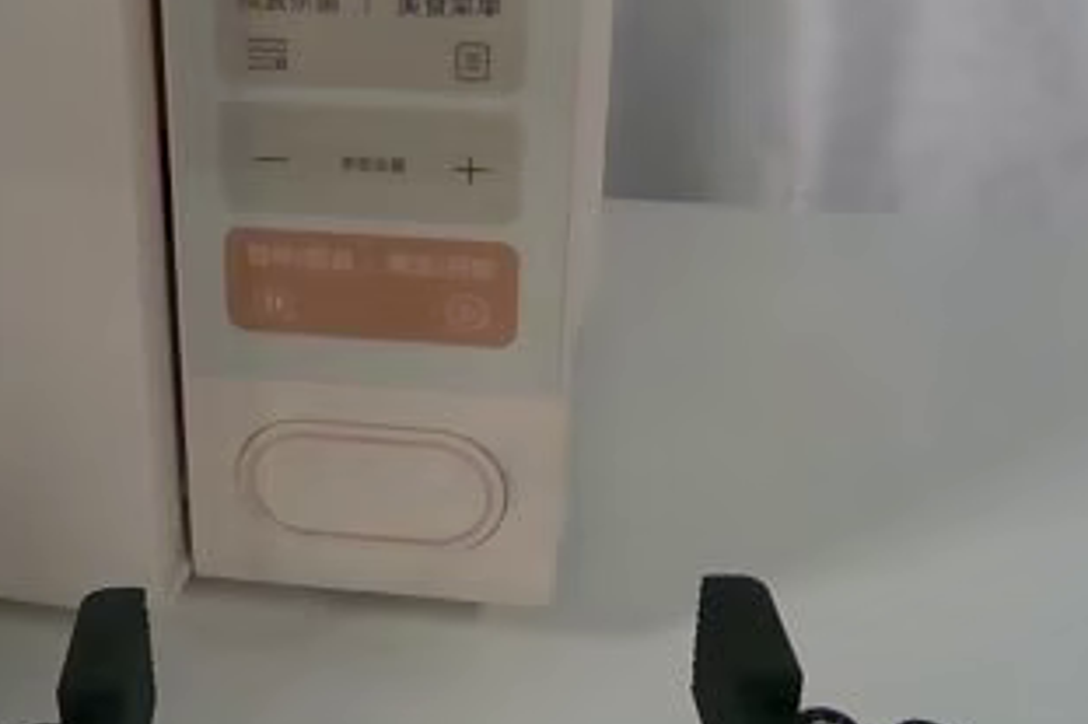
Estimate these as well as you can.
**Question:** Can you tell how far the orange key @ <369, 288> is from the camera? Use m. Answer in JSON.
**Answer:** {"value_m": 0.275}

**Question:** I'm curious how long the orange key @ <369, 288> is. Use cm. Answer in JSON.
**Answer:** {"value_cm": 5.9}

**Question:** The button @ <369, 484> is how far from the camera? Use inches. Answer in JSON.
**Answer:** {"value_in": 11.5}

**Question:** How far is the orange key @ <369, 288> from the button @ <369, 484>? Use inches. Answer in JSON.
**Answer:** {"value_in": 1.8}

